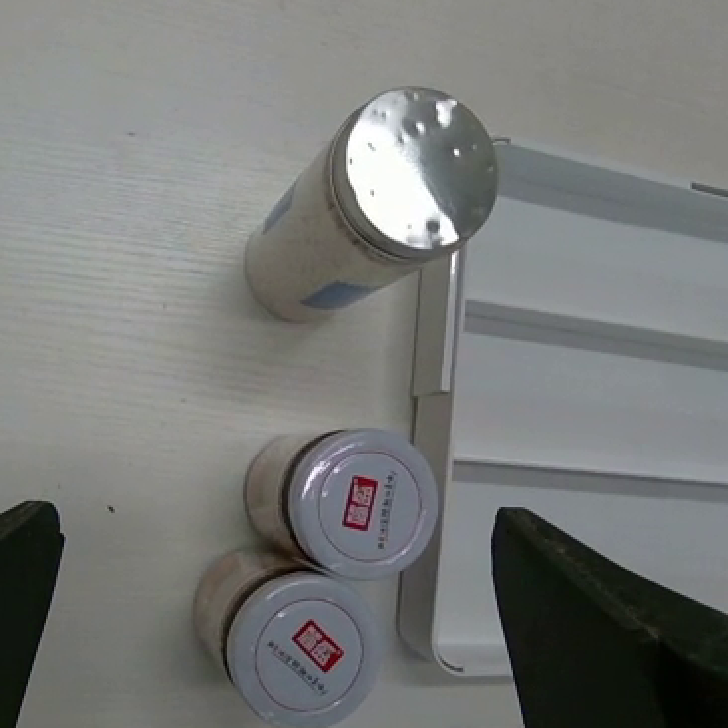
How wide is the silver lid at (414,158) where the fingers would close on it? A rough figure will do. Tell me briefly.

6 centimetres, roughly.

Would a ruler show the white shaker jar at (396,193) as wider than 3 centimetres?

yes

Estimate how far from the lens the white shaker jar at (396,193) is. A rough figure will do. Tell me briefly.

Maybe 26 centimetres.

